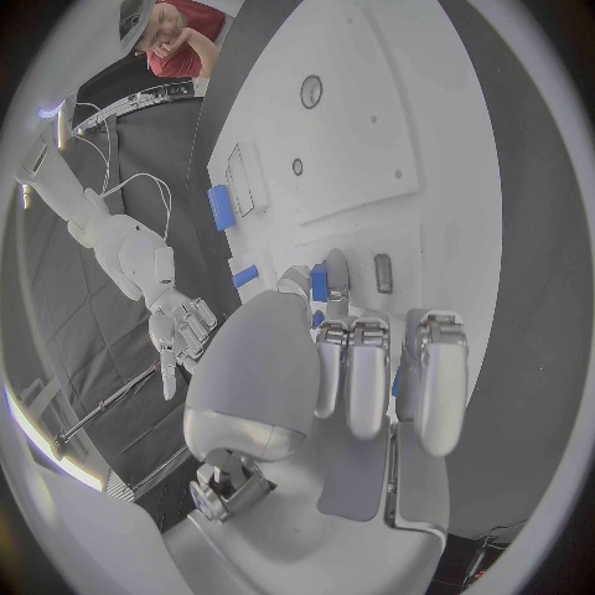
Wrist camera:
hey which is further back, the spot at <238, 270> or the spot at <270, 149>
the spot at <238, 270>
depth from camera for the spot at <249, 174>
approx. 17.3 cm
Which has the lower depth value, the spot at <332, 242> or the spot at <370, 229>?
the spot at <370, 229>
